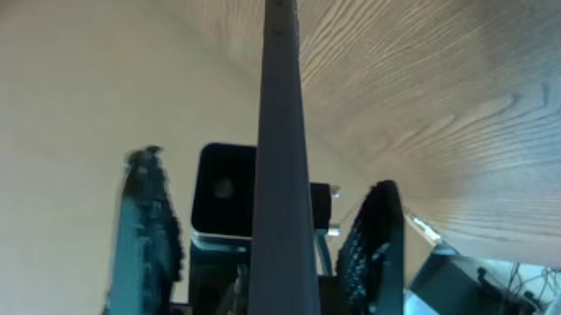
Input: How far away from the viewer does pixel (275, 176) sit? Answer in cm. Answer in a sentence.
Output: Seen from the camera, pixel (275, 176) lies at a depth of 8.9 cm.
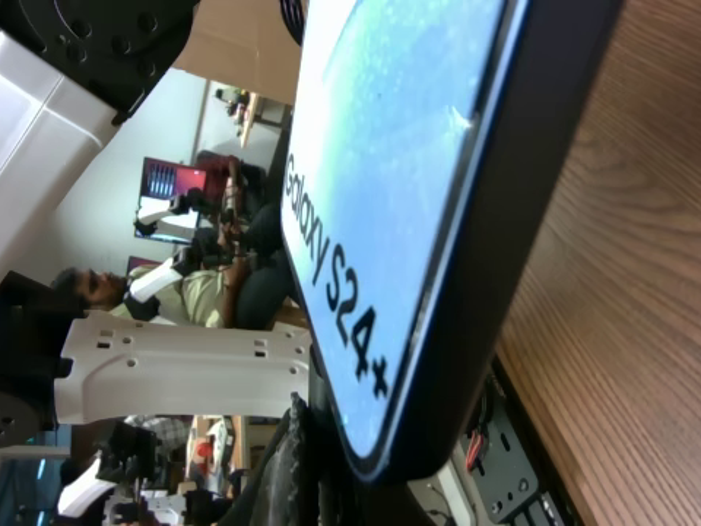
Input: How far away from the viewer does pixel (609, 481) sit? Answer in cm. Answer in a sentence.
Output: Seen from the camera, pixel (609, 481) lies at a depth of 33.1 cm.
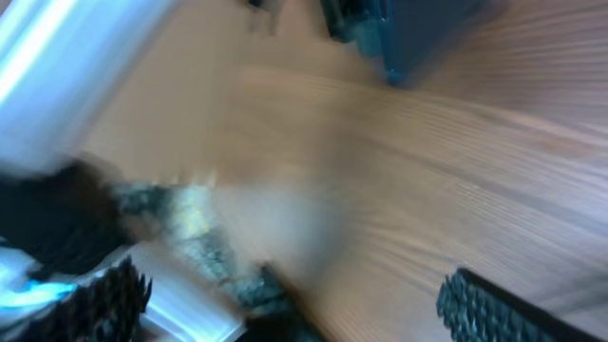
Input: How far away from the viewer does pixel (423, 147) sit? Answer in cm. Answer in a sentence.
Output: Seen from the camera, pixel (423, 147) lies at a depth of 37.4 cm.
